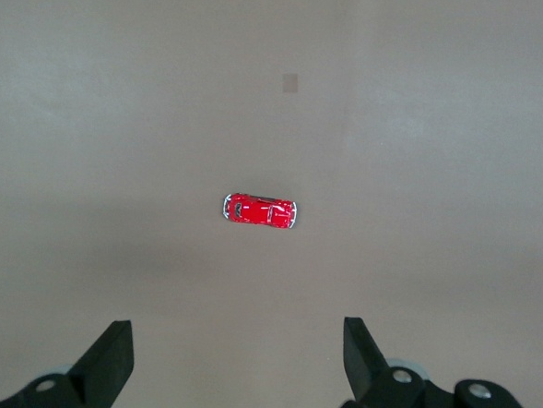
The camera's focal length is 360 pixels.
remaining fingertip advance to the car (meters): 0.401
